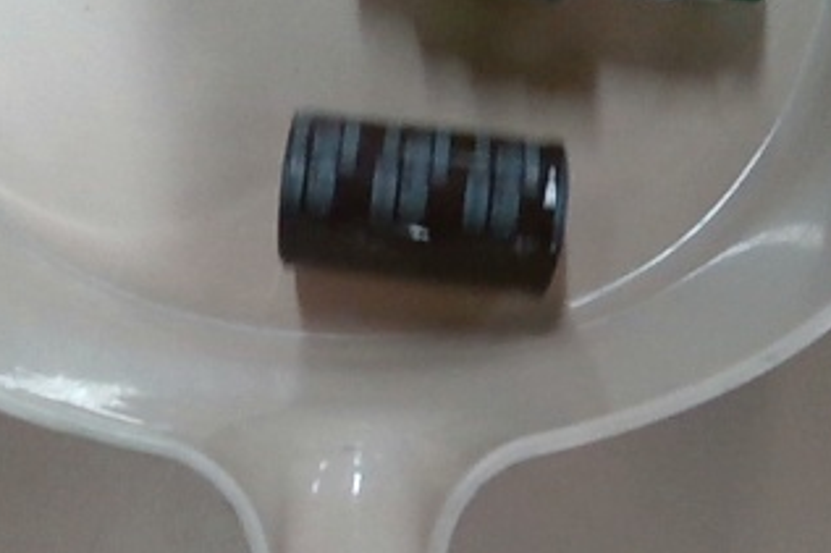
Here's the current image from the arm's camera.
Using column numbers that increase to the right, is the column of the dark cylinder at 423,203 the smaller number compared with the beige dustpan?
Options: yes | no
no
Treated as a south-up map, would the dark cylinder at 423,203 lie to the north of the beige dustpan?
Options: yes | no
yes
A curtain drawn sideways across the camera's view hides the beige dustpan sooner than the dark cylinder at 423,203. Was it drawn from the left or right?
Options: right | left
left
